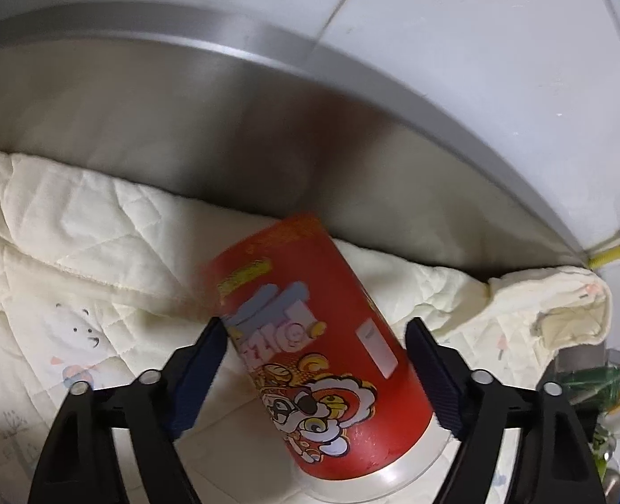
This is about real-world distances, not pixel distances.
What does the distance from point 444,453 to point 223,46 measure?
31.3 centimetres

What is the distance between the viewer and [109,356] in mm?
109

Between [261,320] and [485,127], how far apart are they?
137mm

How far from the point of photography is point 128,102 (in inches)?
2.92

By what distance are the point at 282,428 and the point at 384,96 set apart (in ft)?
0.42

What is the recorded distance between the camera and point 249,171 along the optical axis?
112 millimetres

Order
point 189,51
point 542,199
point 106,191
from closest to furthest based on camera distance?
point 189,51 → point 106,191 → point 542,199

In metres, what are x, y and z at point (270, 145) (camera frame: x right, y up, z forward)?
(-0.015, 0.040, 0.097)

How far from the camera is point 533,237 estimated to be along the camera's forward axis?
6.10 inches

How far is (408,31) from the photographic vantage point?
7.0cm

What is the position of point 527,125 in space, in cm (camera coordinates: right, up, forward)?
(11.2, 6.5, 9.6)

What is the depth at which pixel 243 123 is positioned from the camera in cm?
8.8

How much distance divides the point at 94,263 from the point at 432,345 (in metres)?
0.15

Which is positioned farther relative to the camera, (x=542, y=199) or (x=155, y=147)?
(x=542, y=199)

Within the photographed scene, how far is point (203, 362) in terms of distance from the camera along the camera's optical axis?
0.285 feet

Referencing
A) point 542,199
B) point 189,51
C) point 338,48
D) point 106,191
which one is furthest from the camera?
point 542,199

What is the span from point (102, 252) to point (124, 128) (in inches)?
2.25

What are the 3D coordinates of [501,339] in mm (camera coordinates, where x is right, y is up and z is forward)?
(221, -103, 250)

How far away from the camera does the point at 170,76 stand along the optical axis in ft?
0.22

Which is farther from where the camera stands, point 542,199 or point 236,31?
point 542,199

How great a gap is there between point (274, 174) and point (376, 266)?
0.304ft

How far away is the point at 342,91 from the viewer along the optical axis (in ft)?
0.25
